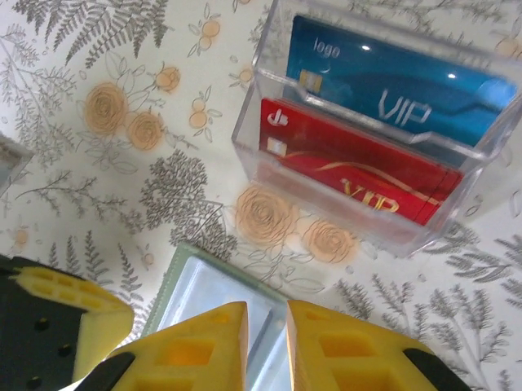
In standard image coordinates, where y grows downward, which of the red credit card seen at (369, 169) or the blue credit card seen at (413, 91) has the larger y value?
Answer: the red credit card
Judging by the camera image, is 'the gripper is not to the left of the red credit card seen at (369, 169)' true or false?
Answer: false
